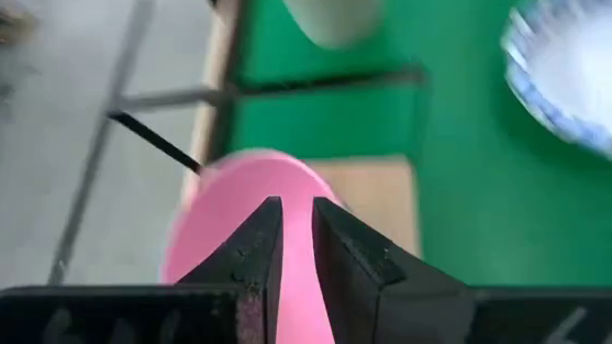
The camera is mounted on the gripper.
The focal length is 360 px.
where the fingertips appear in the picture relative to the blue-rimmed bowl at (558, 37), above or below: Below.
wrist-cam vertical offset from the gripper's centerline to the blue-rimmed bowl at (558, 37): 4 centimetres up.
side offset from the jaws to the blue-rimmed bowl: 26 centimetres right.
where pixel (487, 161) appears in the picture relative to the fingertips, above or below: Above.
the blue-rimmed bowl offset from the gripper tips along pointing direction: 24 centimetres.
